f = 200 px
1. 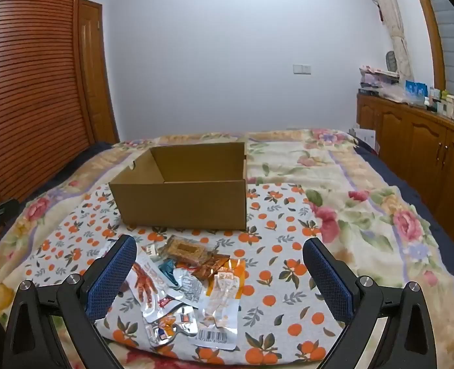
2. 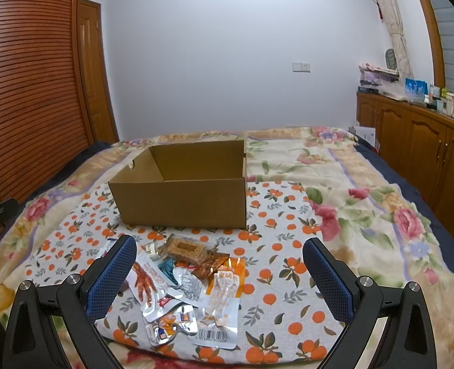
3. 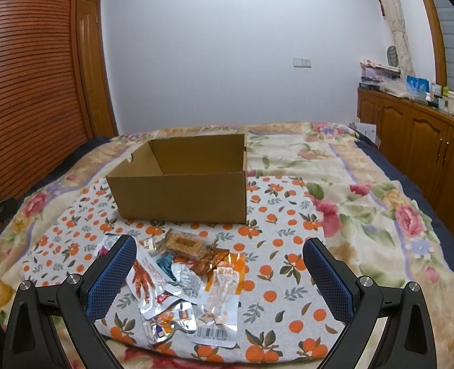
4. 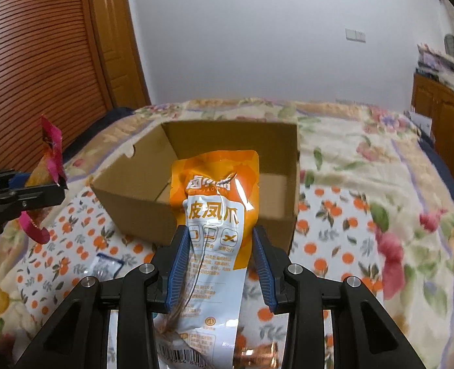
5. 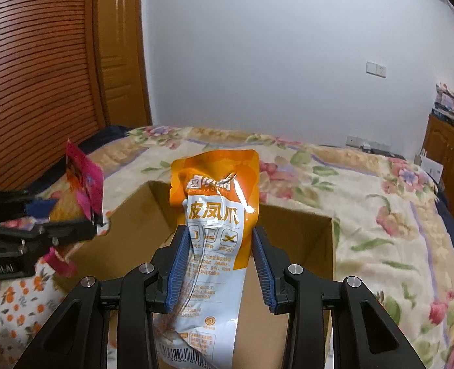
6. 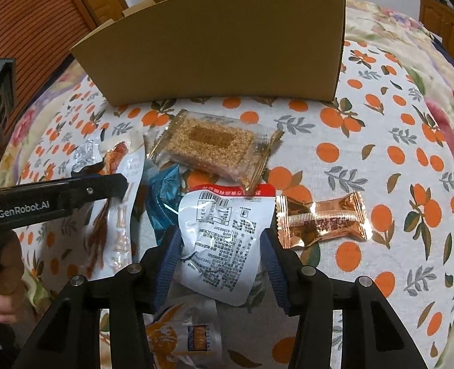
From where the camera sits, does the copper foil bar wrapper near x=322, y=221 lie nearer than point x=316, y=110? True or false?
True
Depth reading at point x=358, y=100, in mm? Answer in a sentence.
The camera's distance to point x=358, y=100 comes out to 175 millimetres.
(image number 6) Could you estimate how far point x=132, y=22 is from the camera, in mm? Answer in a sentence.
In camera coordinates, point x=132, y=22 has a depth of 126 millimetres.
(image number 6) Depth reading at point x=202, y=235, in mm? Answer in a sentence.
Point x=202, y=235 appears at a camera distance of 126 millimetres.
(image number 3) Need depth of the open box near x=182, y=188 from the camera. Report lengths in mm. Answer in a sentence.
The camera is separated from the open box near x=182, y=188 by 383 millimetres.
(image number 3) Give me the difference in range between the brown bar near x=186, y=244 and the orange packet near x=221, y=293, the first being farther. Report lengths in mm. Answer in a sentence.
Along the optical axis, the brown bar near x=186, y=244 lies beyond the orange packet near x=221, y=293 by 86 millimetres.
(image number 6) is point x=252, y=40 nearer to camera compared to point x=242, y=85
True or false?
True
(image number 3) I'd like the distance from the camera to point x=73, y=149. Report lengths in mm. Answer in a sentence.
The camera's distance to point x=73, y=149 comes out to 843 millimetres.
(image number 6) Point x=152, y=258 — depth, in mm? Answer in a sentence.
Looking through the camera, point x=152, y=258 is about 86 millimetres away.
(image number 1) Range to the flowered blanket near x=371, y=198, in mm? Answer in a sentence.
The camera sees the flowered blanket near x=371, y=198 at a depth of 490 millimetres.
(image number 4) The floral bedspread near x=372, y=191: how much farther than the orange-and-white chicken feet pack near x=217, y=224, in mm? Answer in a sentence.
Relative to the camera, the floral bedspread near x=372, y=191 is deeper than the orange-and-white chicken feet pack near x=217, y=224 by 261 millimetres.
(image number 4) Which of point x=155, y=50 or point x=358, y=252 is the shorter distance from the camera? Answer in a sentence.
Out of point x=155, y=50 and point x=358, y=252, closest to the camera is point x=358, y=252.
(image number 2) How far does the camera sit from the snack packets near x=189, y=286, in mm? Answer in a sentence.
The snack packets near x=189, y=286 sit 287 millimetres from the camera.
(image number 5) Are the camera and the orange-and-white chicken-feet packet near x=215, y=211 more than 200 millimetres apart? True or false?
False
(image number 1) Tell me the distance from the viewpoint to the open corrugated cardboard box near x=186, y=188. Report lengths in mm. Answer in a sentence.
Judging by eye, the open corrugated cardboard box near x=186, y=188 is 383 millimetres from the camera.
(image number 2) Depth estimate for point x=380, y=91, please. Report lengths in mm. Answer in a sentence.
Point x=380, y=91 has a depth from the camera of 1162 millimetres.
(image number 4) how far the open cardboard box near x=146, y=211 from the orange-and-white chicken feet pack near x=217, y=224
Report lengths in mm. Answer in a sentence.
As the crow flies, the open cardboard box near x=146, y=211 to the orange-and-white chicken feet pack near x=217, y=224 is 166 millimetres.
